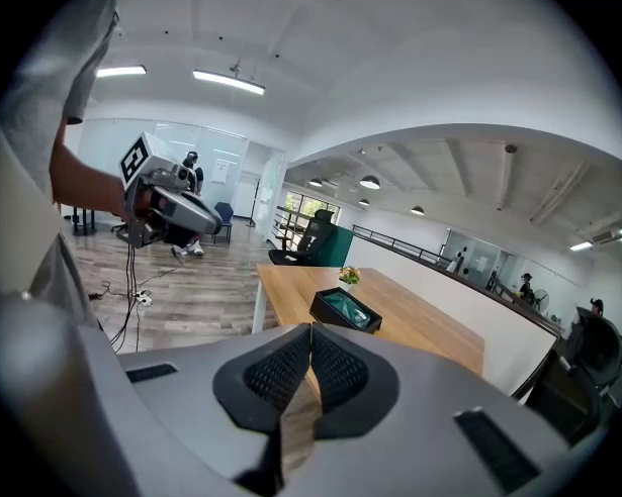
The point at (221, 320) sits 120.5 cm from the camera.
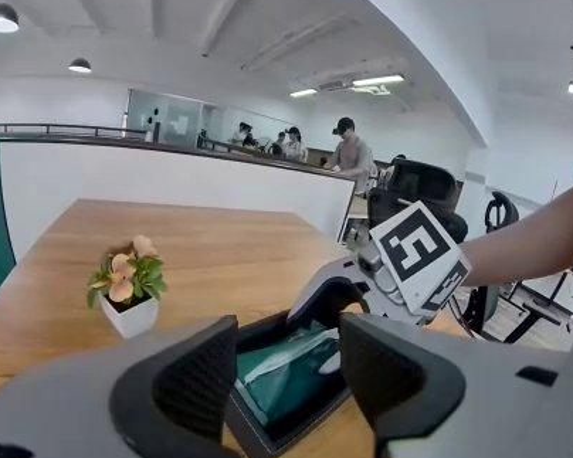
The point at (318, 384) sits 21.1 cm from the camera.
